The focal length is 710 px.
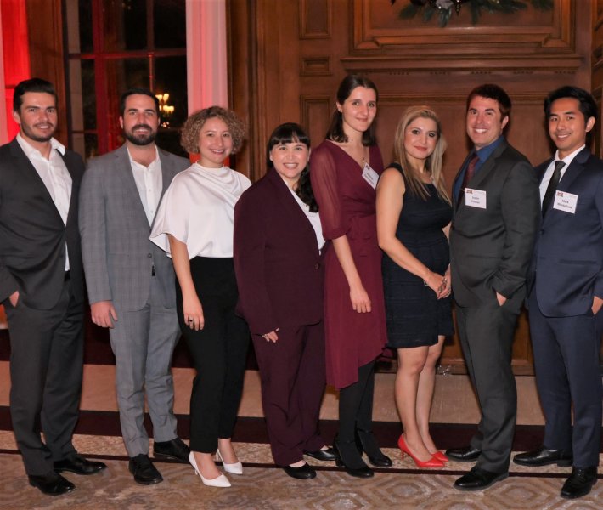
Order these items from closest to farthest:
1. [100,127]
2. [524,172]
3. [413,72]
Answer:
[524,172], [413,72], [100,127]

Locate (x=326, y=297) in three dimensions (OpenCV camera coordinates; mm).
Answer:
(104, 177, 2945)

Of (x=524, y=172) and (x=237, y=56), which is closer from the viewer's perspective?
(x=524, y=172)

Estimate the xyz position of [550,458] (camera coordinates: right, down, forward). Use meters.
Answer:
(1.09, 0.89, 3.13)

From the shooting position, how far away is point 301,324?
9.45 ft

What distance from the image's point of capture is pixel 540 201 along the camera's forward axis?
2.89 m

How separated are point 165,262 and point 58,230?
17.7 inches

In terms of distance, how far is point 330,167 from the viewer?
2846mm

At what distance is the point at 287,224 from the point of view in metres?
2.83

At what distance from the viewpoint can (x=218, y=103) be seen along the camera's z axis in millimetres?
5113

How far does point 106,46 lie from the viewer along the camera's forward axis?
6.01m

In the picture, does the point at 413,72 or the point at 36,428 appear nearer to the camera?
the point at 36,428

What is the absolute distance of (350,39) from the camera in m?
4.82

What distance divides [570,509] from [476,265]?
0.98m

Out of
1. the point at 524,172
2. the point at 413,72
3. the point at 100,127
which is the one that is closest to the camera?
the point at 524,172

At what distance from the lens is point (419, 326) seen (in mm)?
2953

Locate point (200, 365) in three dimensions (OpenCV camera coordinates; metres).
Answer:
(-0.41, 0.45, 2.88)

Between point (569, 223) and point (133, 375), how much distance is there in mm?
1874

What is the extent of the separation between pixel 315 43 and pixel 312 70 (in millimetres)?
183

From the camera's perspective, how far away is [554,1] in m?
4.59

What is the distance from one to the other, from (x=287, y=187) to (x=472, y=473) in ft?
4.56

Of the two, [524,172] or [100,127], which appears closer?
[524,172]

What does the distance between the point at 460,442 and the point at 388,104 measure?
2.39 metres
